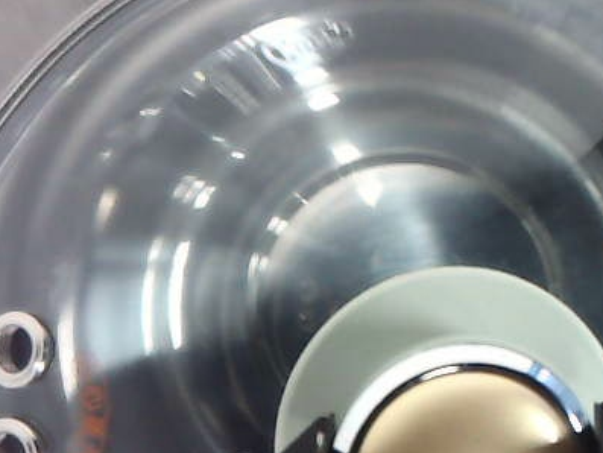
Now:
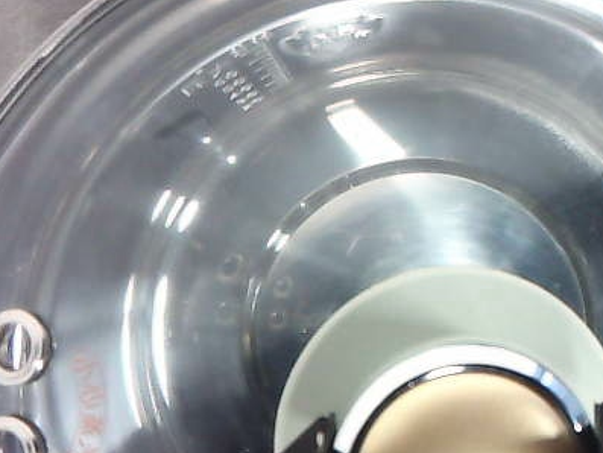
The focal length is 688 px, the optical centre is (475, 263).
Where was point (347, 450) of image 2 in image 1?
moved
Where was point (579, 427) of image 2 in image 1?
moved
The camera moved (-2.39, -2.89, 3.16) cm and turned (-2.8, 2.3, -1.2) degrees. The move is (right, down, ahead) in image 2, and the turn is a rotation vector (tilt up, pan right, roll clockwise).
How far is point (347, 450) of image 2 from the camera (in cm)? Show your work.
Same point in image 1: it moved, so can't triangulate
Estimated depth ≈ 11.1 cm
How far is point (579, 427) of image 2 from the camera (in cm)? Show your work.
Same point in image 1: it moved, so can't triangulate
Estimated depth ≈ 11.6 cm
